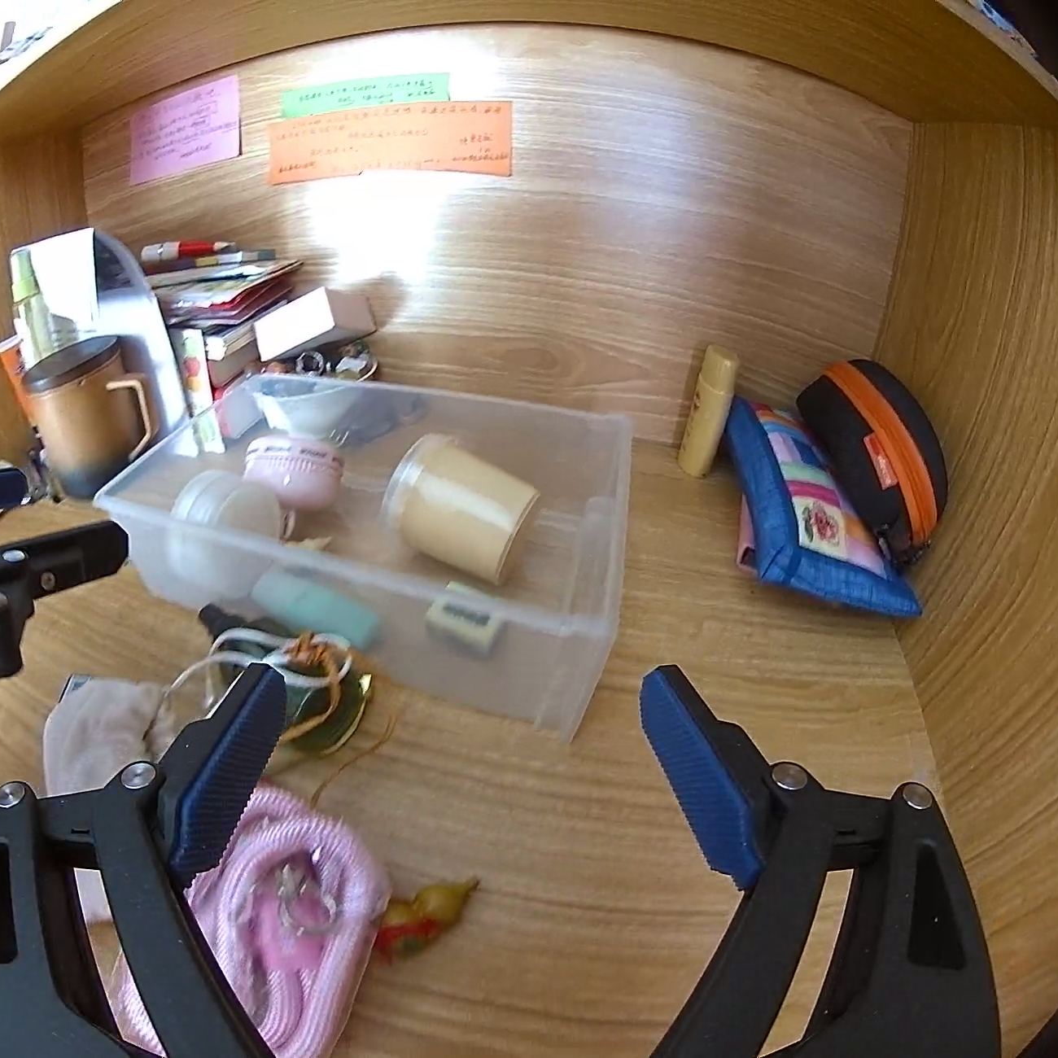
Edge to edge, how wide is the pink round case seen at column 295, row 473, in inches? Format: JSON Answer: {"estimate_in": 1.6}
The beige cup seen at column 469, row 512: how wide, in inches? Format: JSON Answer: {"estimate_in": 2.6}
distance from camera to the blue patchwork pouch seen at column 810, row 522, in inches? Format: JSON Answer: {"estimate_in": 9.1}
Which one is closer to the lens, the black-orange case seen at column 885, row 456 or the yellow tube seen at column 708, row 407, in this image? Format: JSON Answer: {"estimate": "black-orange case"}
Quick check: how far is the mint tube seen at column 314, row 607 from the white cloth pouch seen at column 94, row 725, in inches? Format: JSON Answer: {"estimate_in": 4.1}
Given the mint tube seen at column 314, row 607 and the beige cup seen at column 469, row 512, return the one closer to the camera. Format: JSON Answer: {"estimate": "mint tube"}
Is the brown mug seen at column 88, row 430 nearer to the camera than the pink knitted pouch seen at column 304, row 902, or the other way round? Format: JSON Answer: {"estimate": "pink knitted pouch"}
